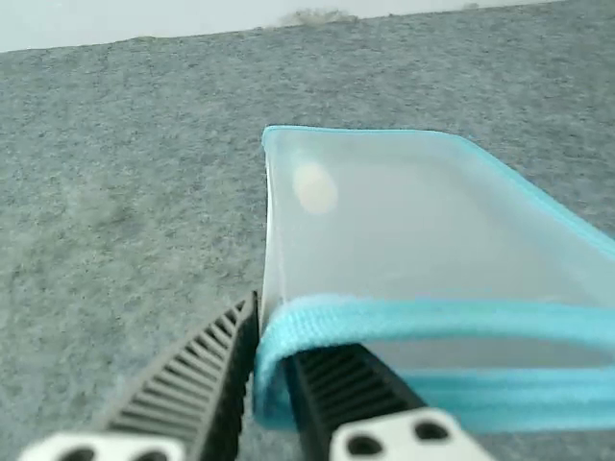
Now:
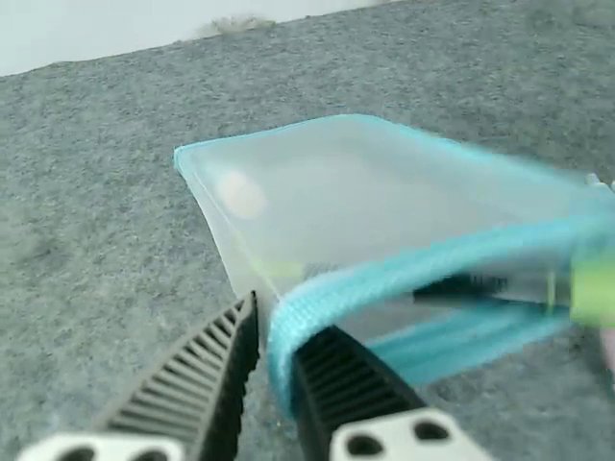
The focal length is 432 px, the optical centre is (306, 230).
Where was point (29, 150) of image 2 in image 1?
[110, 119]
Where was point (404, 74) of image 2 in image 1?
[487, 83]
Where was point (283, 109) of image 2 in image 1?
[360, 106]
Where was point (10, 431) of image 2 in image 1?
[77, 386]
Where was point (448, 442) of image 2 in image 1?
on the gripper
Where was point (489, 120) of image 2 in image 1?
[576, 141]
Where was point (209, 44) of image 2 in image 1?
[290, 33]
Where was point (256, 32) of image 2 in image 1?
[337, 25]
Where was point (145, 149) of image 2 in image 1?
[221, 130]
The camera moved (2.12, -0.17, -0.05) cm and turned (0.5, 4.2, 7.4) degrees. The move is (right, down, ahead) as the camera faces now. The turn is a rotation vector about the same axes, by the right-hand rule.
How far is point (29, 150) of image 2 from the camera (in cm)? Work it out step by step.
Match in image 1: (110, 119)
Lens distortion: small
Corrected for the turn = (110, 119) rotated by (-0.5, -4.2, -7.4) degrees = (58, 148)
Disparity in x = 58 - 29 = 29 px
Pixels from centre = 58 - 306 = -248 px
Depth = (focal length · move right - pixels from centre · move ahead) / disparity = (432 · 2.12 - (-248) · (-0.05)) / 29 = (915.84 - 12.4) / 29 = 903.44 / 29 = 31.2 cm
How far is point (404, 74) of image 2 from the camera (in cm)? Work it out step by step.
Match in image 1: (487, 83)
Lens distortion: small
Corrected for the turn = (487, 83) rotated by (-0.5, -4.2, -7.4) degrees = (431, 71)
Disparity in x = 431 - 404 = 27 px
Pixels from centre = 431 - 306 = 125 px
Depth = (focal length · move right - pixels from centre · move ahead) / disparity = (432 · 2.12 - 125 · (-0.05)) / 27 = (915.84 - (-6.25)) / 27 = 922.09 / 27 = 34.2 cm
